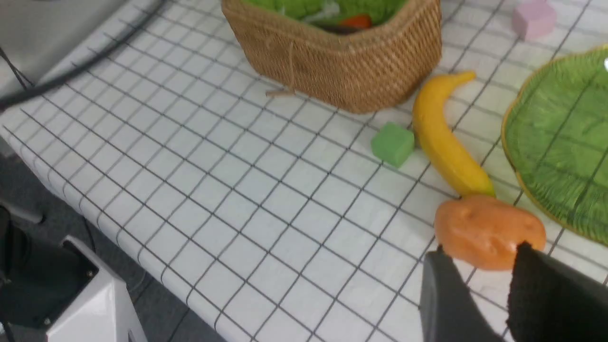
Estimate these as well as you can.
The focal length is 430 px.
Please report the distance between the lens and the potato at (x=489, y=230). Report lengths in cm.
Looks like 36.6 centimeters.
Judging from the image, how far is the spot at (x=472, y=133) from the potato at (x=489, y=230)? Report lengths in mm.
I'd say 153 millimeters.
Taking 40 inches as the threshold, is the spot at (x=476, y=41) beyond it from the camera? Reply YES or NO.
NO
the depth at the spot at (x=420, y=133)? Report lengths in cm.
Maybe 47.0 centimeters.
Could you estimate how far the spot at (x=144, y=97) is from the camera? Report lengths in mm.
About 678 millimeters.
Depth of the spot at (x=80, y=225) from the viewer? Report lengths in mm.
Close to 1554 millimeters.
